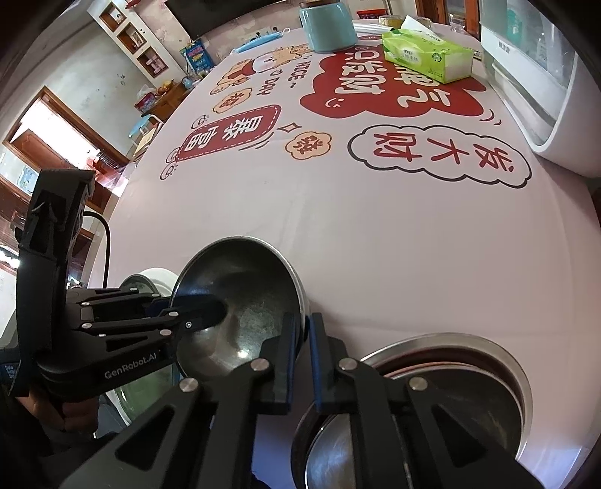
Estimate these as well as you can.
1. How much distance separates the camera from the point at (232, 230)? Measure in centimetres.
That's 23.6 cm.
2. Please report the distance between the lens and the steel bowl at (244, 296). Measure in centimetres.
Around 16.1 cm.
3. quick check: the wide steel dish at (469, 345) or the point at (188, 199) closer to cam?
The wide steel dish at (469, 345) is closer.
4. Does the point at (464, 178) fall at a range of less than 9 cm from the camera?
nope
